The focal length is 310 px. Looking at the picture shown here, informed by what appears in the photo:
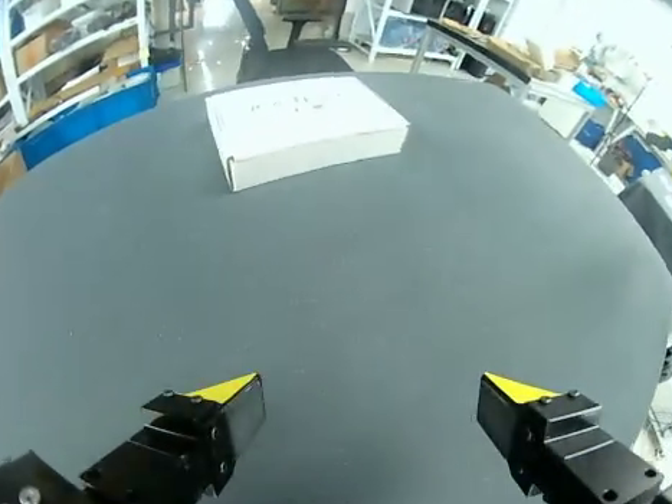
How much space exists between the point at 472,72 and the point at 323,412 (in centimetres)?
391.3

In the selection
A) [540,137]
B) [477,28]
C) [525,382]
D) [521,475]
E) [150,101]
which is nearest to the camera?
[521,475]

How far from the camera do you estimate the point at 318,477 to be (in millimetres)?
151

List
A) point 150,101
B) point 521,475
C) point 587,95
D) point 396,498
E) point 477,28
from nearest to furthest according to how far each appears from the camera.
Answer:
1. point 521,475
2. point 396,498
3. point 587,95
4. point 150,101
5. point 477,28

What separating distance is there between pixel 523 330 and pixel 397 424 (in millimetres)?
146

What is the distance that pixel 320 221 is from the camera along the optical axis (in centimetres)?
27.1

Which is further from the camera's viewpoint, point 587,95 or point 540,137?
point 587,95

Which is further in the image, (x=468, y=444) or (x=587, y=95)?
(x=587, y=95)

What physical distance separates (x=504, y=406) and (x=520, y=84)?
4.641 feet

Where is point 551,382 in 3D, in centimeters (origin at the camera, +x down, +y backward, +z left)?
(11.4, -20.0, -19.0)

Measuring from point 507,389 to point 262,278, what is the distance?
0.189 metres

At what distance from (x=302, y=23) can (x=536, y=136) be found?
1.438m

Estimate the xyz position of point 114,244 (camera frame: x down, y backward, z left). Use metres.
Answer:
(-0.012, -0.230, 0.210)

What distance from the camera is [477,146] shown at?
0.400 meters

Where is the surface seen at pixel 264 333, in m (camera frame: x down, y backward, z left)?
(0.056, -0.205, 0.052)

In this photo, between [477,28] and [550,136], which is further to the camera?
[477,28]

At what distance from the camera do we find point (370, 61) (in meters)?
2.479

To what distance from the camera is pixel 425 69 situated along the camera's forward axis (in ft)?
8.651

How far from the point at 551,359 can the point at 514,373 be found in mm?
52

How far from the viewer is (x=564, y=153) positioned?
48.3 centimetres

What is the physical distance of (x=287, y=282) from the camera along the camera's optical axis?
231 millimetres

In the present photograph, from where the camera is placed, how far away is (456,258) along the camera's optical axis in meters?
0.266

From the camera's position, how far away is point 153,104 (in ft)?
5.273
